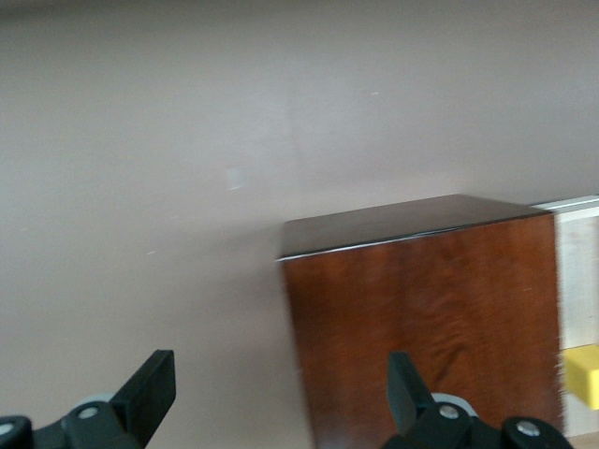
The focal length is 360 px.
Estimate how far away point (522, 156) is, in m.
0.513
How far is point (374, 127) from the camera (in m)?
0.501
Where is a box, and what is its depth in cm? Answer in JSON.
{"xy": [421, 327], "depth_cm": 33.3}
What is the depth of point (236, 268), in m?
0.529
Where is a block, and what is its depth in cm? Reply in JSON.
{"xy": [582, 375], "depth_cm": 41.2}
